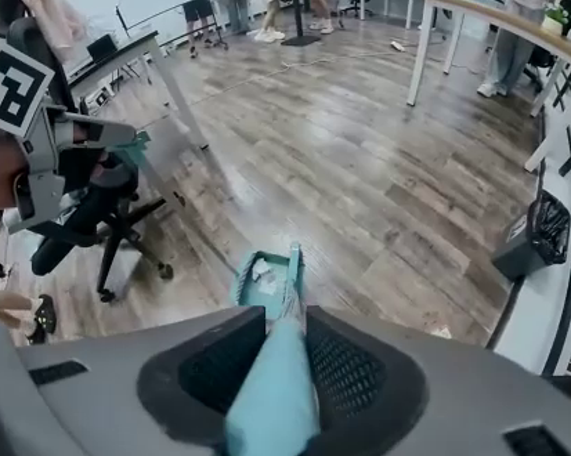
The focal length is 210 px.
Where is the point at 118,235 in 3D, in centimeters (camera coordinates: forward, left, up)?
(88.1, 82.6, -5.6)

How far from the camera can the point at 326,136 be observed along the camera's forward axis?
3.760 feet

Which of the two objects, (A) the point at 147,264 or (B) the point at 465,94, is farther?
(B) the point at 465,94

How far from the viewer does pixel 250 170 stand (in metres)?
1.109

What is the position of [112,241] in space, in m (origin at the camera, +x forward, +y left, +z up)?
(0.874, 0.856, -0.084)

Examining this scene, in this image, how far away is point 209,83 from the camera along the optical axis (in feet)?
5.957

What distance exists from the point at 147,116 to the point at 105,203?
1.739 meters

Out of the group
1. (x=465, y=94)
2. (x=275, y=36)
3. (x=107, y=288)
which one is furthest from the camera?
(x=275, y=36)

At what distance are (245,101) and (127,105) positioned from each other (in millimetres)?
1924

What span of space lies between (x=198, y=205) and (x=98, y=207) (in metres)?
0.514

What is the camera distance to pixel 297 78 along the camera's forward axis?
1.553 metres

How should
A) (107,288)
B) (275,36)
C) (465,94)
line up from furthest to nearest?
1. (275,36)
2. (465,94)
3. (107,288)

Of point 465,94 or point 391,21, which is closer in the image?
point 465,94

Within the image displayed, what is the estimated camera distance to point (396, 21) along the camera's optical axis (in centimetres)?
234.6

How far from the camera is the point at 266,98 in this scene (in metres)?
1.453

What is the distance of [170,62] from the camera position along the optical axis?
8.698ft

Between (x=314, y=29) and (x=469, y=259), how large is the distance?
11.474ft

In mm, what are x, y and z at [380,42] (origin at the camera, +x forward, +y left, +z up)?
(1833, -1177, 2251)

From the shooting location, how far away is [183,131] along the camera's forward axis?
1436 mm

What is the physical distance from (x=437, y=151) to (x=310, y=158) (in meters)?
0.738

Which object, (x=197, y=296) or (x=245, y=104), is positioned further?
(x=245, y=104)

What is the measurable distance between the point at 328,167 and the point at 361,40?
2.295 metres

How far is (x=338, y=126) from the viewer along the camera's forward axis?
3.840 feet
